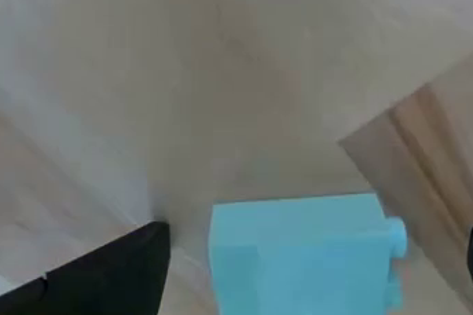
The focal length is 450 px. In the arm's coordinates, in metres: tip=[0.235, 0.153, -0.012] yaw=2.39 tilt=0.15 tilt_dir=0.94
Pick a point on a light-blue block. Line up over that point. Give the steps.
Light-blue block: at (304, 251)
Where the gripper would land: (322, 241)
Error right in the picture ≈ -0.005 m
Error up in the picture ≈ 0.007 m (as if seen from straight overhead; perspective puts the point's pixel below the landing spot)
Picture right, in the arm's axes = (cos(yaw), sin(yaw)) = (cos(2.39), sin(2.39)) = (-0.731, 0.683)
Picture up, in the arm's axes = (-sin(yaw), cos(yaw)) = (-0.683, -0.731)
Move = error right * picture right + error up * picture up = -0.005 * (-0.731, 0.683) + 0.007 * (-0.683, -0.731) = (-0.001, -0.009) m
New position = tip + move = (0.235, 0.153) + (-0.001, -0.009) = (0.234, 0.144) m
Length of the move = sqrt((-0.001)^2 + (-0.009)^2) = 0.009 m
Lined up before moving (within 0.02 m)? 0.009 < 0.02, so yes
